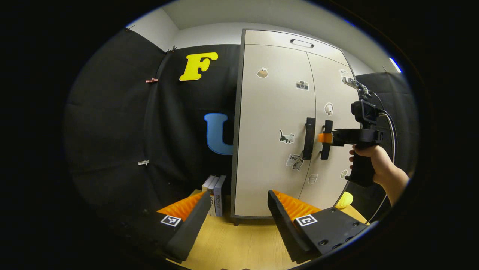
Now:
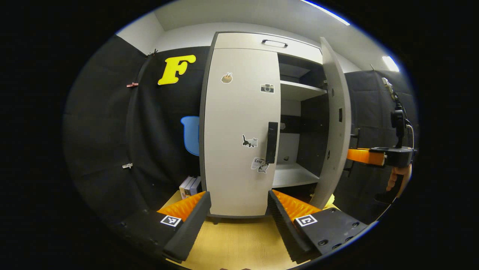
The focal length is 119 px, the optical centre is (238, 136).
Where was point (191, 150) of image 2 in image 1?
[213, 149]
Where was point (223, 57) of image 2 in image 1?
[256, 53]
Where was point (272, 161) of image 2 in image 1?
[309, 158]
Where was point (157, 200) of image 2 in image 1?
[170, 199]
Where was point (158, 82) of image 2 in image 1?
[180, 78]
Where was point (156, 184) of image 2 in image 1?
[173, 182]
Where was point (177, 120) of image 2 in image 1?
[200, 116]
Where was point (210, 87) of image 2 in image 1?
[245, 80]
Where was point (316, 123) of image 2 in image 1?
hidden
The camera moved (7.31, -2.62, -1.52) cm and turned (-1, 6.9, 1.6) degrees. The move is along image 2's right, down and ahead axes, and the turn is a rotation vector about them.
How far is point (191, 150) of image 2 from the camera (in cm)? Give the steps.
Same point in image 1: (213, 149)
Lens distortion: small
With the camera's turn undone = (213, 149) rotated by (1, -6.9, -1.6) degrees = (198, 148)
Shift in x = 198 − 191 = 7 px, too small to triangulate
Depth by eye ≈ 80.4 cm
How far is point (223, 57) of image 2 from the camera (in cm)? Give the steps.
Same point in image 1: (256, 53)
Lens distortion: too large to triangulate
Depth by eye ≈ 36.2 cm
